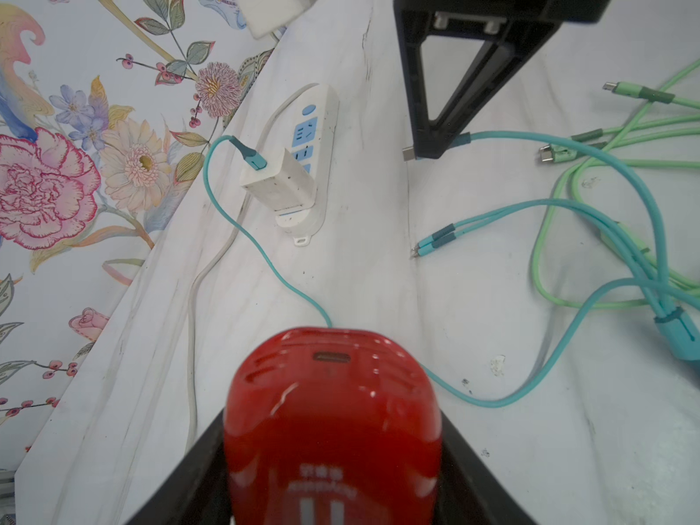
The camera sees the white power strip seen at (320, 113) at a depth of 13.8in.
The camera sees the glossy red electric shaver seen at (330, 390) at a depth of 2.6in.
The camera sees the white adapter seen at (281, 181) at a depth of 10.4in.
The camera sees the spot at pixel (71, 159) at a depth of 15.9in.
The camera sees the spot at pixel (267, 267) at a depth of 13.4in.
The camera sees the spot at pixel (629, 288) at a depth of 7.4in.
